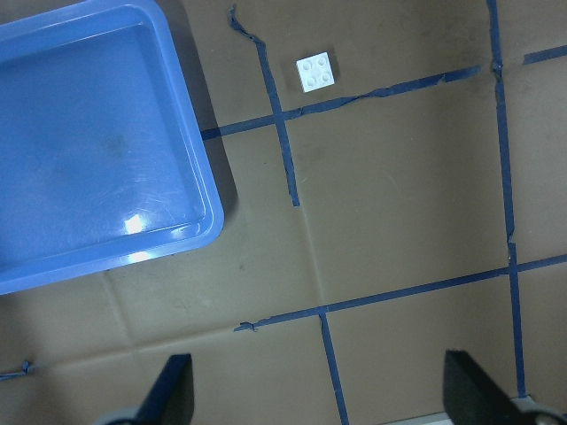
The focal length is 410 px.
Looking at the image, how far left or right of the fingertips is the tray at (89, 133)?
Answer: 8.9 inches left
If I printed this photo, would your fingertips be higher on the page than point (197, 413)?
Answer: yes
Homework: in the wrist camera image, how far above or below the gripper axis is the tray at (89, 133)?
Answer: 4.4 inches up
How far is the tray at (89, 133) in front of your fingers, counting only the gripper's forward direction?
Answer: 11.8 inches
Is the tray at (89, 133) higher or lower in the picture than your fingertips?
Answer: higher
